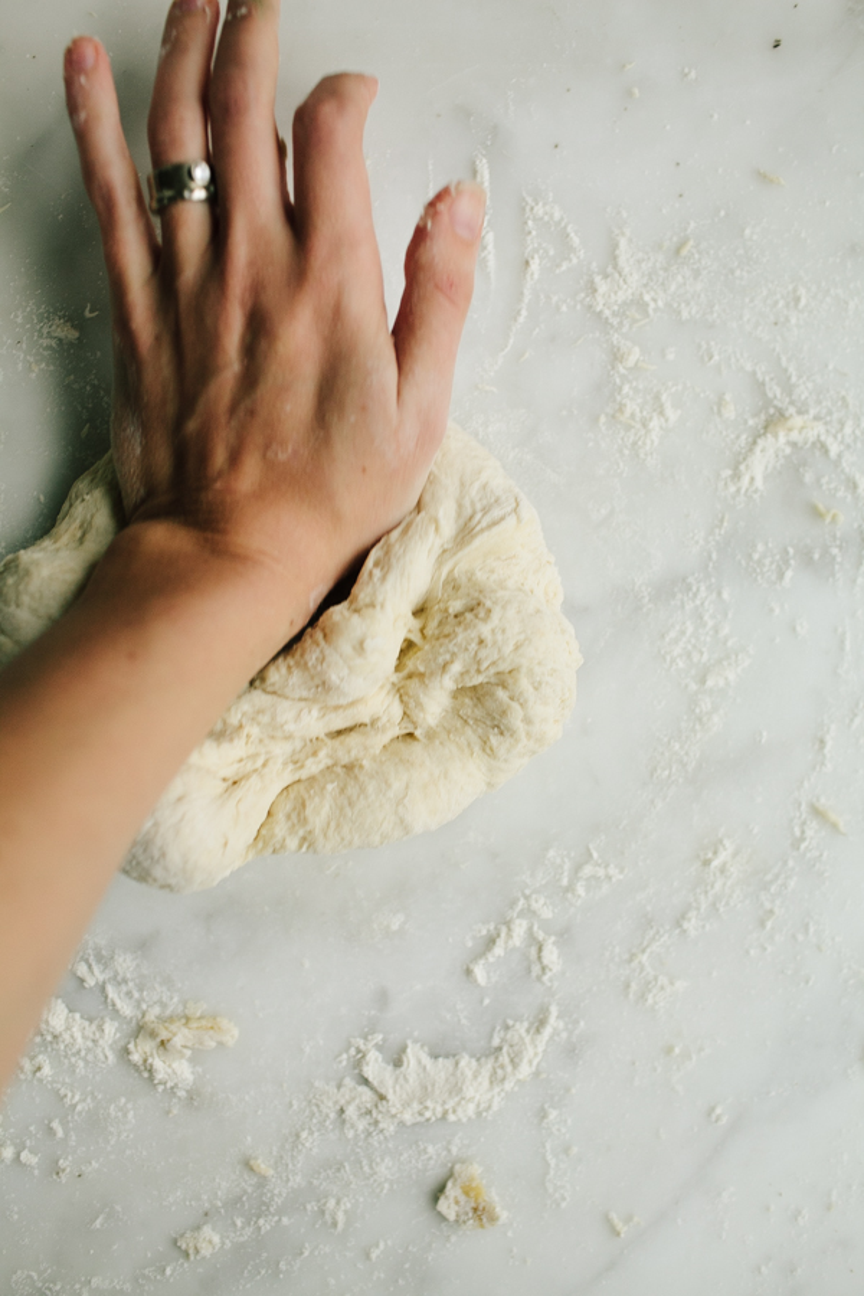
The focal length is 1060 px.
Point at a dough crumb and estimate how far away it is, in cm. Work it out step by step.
Pixel: (177, 1044)
Endpoints: (133, 1064), (232, 1021)
Size in pixels = √((232 - 133)² + (1064 - 1021)²) = 108 px
Actual size ≈ 3.0 cm
Depth = focal length × actual size / size in pixels = 1060 × 3.0 / 108 = 29.4 cm
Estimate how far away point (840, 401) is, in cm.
29.1
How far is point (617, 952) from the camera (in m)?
0.300
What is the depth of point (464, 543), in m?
0.254
